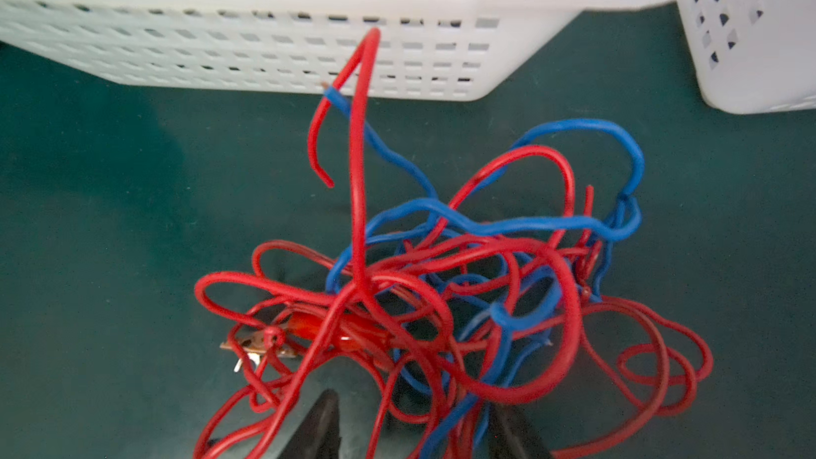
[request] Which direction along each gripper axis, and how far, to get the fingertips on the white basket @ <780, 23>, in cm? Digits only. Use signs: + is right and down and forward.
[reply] [+13.1, -9.2, +7.1]
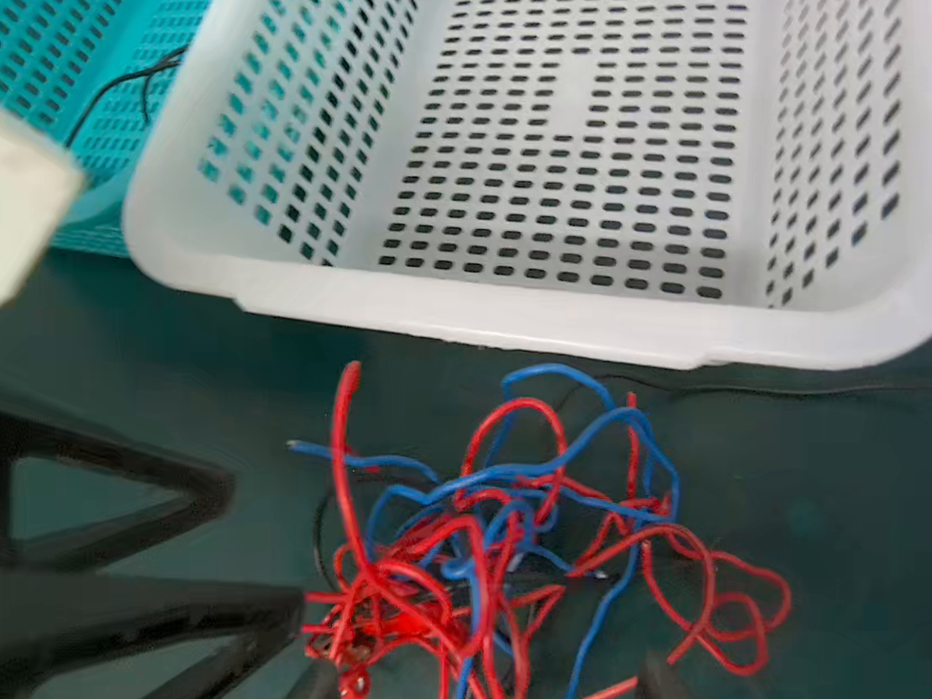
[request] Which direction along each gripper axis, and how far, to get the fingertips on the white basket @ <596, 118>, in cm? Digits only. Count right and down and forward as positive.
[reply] [+6.0, -6.2, +25.5]
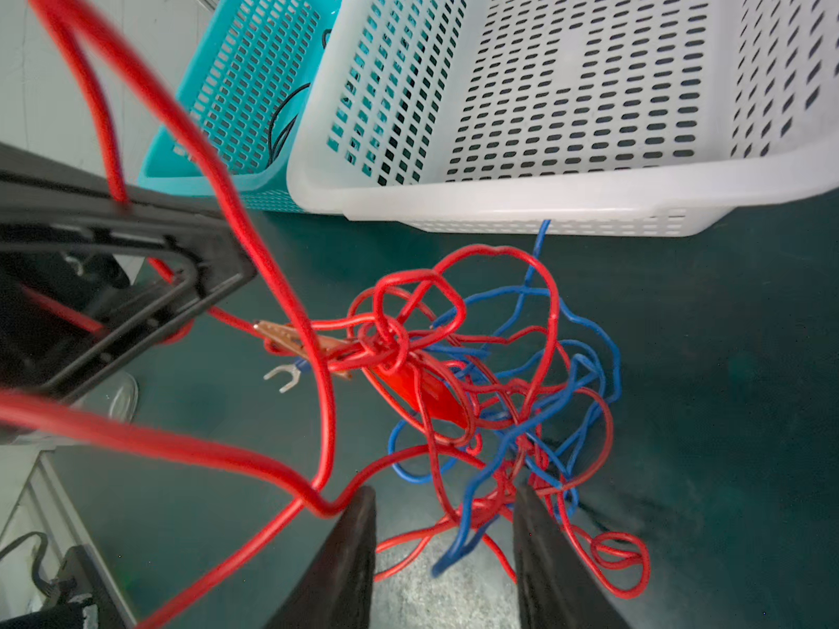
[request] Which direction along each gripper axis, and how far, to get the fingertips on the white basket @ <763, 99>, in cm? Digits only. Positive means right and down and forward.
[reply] [+15.0, -9.3, +12.2]
